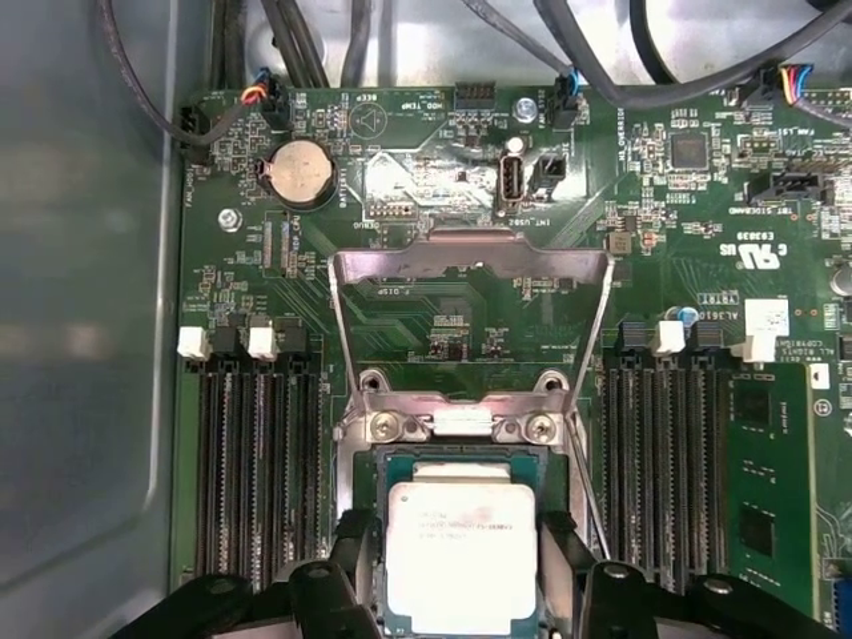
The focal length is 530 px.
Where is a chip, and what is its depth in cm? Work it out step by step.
Location: (687, 145)
Edges: (671, 151), (707, 151)
Size in pixels = 707 − 671 = 36 px
Physical size ≈ 1.1 cm
Depth = focal length × physical size / size in pixels = 530 × 1.1 / 36 = 16.2 cm
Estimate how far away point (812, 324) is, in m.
0.161
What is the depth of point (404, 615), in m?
0.152
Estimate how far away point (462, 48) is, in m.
0.185
